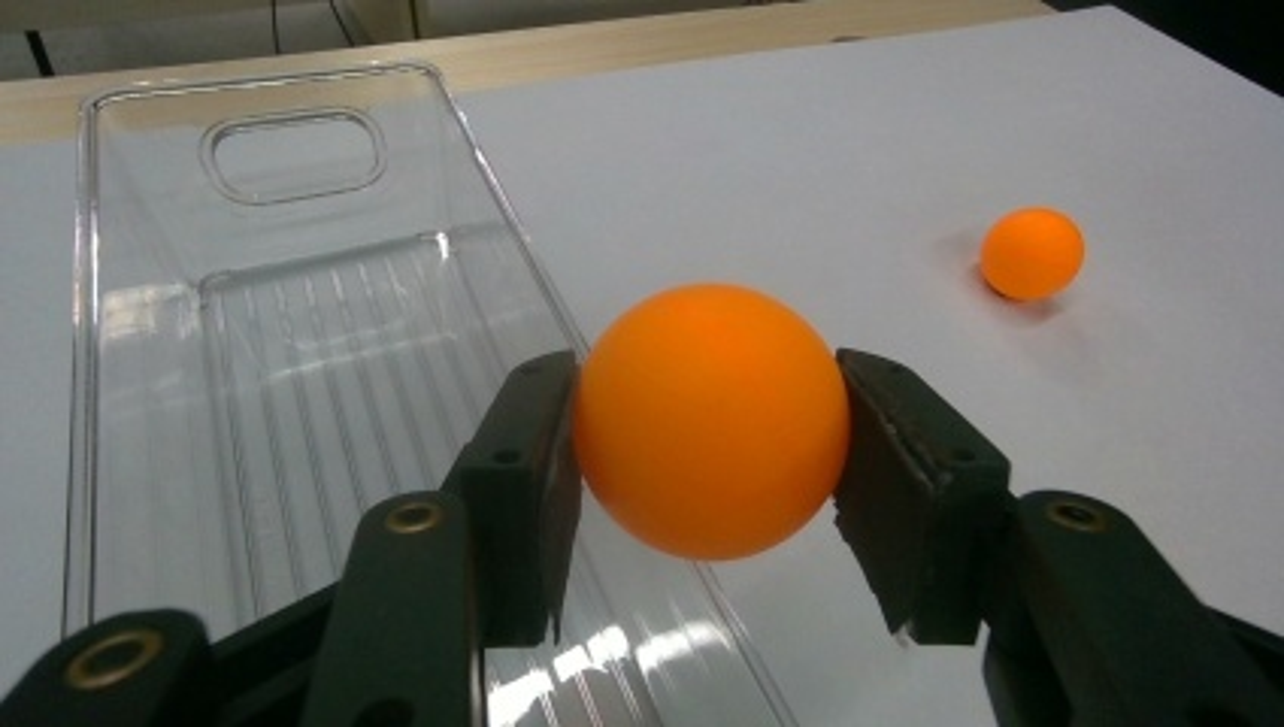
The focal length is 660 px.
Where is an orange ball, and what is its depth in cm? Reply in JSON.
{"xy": [1031, 249], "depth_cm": 27.4}
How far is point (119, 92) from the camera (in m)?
0.189
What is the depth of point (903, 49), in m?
0.444
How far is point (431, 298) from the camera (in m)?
0.251
